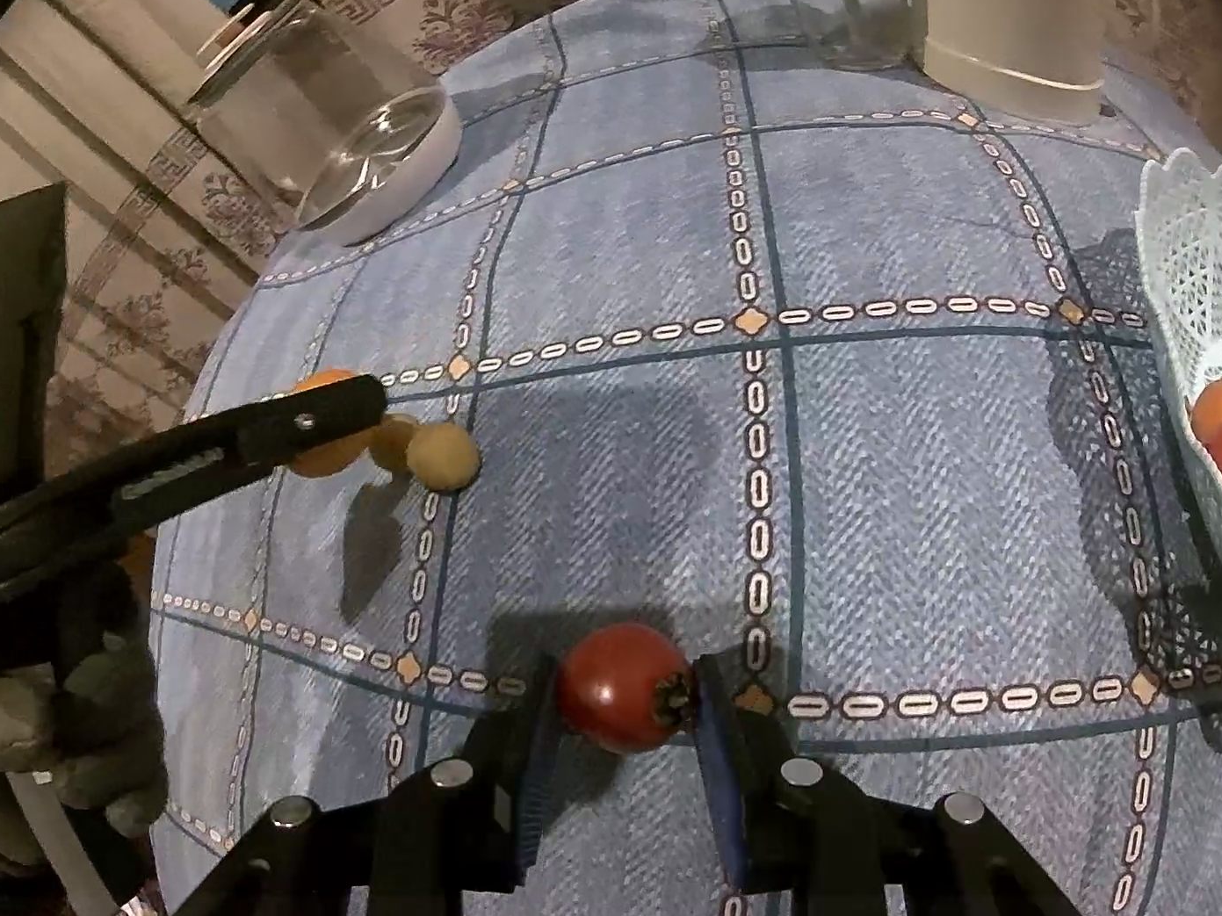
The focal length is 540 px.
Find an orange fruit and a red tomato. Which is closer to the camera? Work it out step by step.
Orange fruit: at (325, 463), depth ≈ 16.6 cm
Red tomato: at (624, 687), depth ≈ 10.7 cm
Compare the depths: 10.7 < 16.6
Closer: red tomato
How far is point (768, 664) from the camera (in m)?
0.146
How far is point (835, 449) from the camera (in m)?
0.156
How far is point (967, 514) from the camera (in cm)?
13.5
